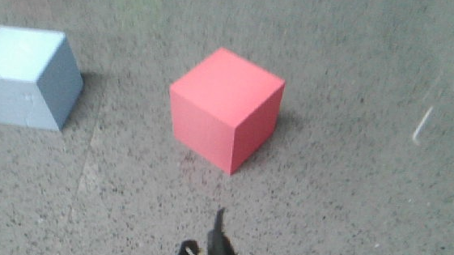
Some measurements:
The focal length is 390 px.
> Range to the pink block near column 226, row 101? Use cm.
The estimated depth of the pink block near column 226, row 101 from the camera is 27.5 cm.
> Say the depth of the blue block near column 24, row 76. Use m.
The depth of the blue block near column 24, row 76 is 0.295 m.
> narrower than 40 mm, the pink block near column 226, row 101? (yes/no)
no
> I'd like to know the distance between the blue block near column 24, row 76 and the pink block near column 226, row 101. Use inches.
The straight-line distance between the blue block near column 24, row 76 and the pink block near column 226, row 101 is 5.9 in.
